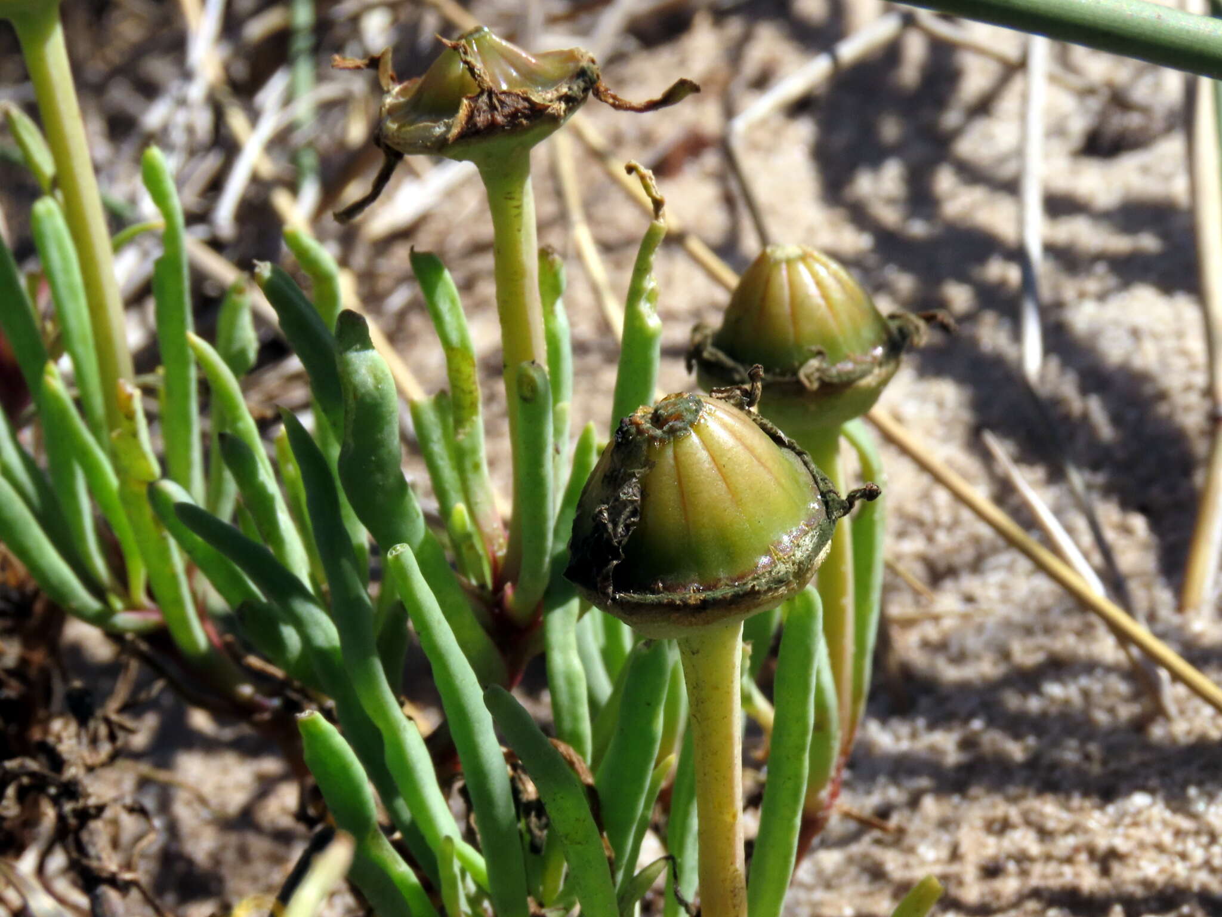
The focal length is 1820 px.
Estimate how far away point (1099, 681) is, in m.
0.212
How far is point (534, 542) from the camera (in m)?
0.158
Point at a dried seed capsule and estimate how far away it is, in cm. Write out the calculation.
Location: (485, 103)
Edge pixels: (379, 121), (691, 81)
Size in the image = √((691 − 379)² + (121 − 81)²) = 315 px
Physical size ≈ 2.5 cm
Depth = focal length × physical size ÷ size in the image = 1820 × 2.5 ÷ 315 = 14.4 cm
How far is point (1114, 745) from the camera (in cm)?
20.2
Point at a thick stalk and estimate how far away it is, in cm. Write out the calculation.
Location: (514, 298)
Edge pixels: (514, 151), (514, 577)
Size in the image = 577 − 151 = 426 px
Physical size ≈ 3.6 cm
Depth = focal length × physical size ÷ size in the image = 1820 × 3.6 ÷ 426 = 15.4 cm
